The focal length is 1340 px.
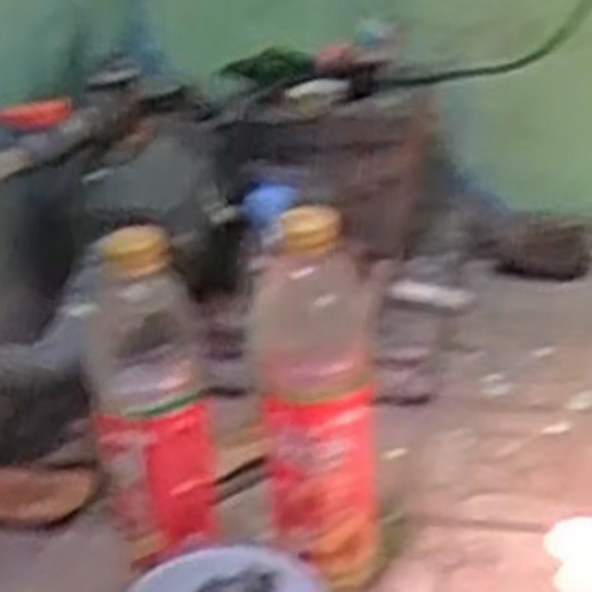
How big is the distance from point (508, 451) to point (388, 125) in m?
0.40

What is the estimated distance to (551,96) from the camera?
1.49 m

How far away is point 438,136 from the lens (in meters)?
1.50

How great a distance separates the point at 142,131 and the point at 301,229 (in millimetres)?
446

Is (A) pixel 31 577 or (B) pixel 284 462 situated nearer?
(B) pixel 284 462

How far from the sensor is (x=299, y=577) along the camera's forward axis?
3.336 ft

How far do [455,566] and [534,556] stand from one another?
6.6cm

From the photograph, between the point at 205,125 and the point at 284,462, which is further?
the point at 205,125

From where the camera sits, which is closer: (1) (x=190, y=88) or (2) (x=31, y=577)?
(2) (x=31, y=577)

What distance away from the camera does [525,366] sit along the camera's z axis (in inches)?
54.45

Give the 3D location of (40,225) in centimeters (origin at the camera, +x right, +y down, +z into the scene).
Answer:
(-23.8, -6.6, 124.2)

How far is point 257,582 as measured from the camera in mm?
998

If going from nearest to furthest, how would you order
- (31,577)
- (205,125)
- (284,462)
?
1. (284,462)
2. (31,577)
3. (205,125)

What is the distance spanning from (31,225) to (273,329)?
0.35 metres

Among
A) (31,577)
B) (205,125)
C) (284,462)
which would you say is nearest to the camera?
(284,462)

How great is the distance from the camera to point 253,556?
100.7cm

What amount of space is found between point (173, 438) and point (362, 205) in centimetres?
59.6

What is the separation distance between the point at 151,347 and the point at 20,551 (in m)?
0.30

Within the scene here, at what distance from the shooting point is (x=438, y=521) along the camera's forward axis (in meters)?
1.15

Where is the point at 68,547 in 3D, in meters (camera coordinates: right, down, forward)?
(-0.199, 0.220, 1.151)

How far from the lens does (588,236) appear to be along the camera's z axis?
1600 millimetres

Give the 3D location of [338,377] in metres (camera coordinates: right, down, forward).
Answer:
(0.031, 0.060, 0.993)

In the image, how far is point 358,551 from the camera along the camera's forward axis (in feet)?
3.42
